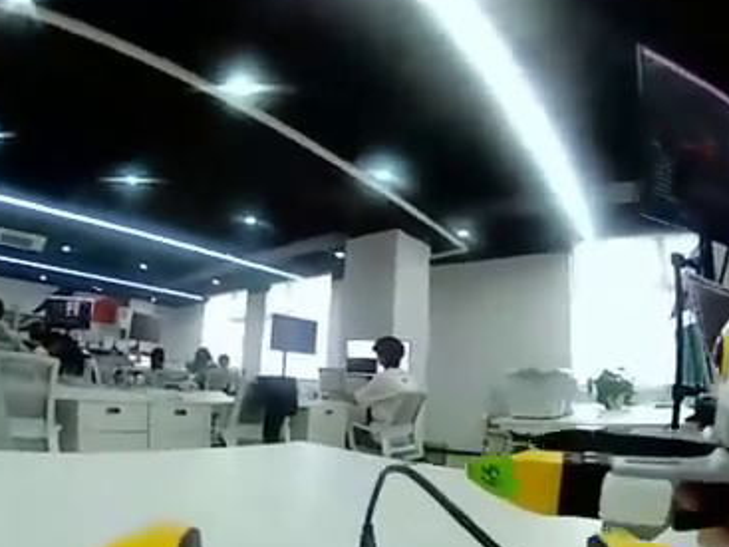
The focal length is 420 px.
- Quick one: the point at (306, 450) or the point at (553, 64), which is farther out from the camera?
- The point at (553, 64)
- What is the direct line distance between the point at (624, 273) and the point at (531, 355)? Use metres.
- About 1.57 m
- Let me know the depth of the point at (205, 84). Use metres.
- About 2.40 m
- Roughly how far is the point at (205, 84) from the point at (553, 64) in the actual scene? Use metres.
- About 2.27 m
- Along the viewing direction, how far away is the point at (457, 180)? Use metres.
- About 3.95 m
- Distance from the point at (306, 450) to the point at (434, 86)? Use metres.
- About 2.66 m
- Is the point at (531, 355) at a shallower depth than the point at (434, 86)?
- No
